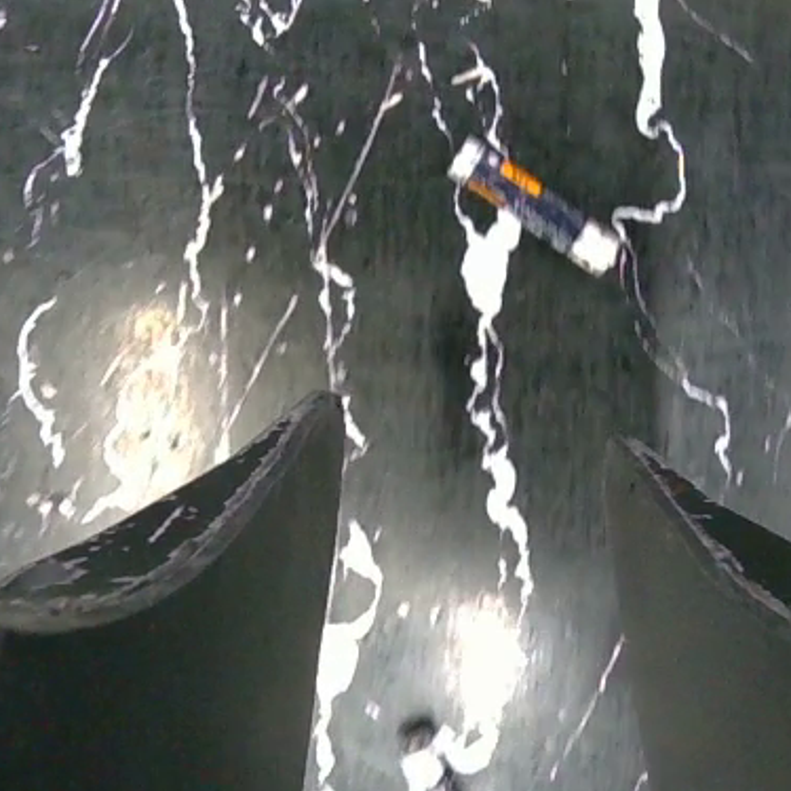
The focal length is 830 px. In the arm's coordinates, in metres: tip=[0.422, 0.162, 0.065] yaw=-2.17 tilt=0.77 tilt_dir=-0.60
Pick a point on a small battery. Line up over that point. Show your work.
Small battery: at (481, 167)
Where the gripper would land: (472, 412)
Error right in the picture: about 0.002 m
Error up in the picture: about 0.059 m
Picture right, in the arm's axes = (cos(yaw), sin(yaw)) = (cos(-2.17), sin(-2.17)) = (-0.564, -0.826)
Picture up, in the arm's axes = (-sin(yaw), cos(yaw)) = (0.826, -0.564)
Move = error right * picture right + error up * picture up = 0.002 * (-0.564, -0.826) + 0.059 * (0.826, -0.564) = (0.048, -0.035) m
Target = tip + move = (0.422, 0.162) + (0.048, -0.035) = (0.470, 0.127) m
Distance to move = sqrt(0.048^2 + (-0.035)^2) = 0.059 m
Already lined up (within 0.02 m)? 0.059 >= 0.02, so no
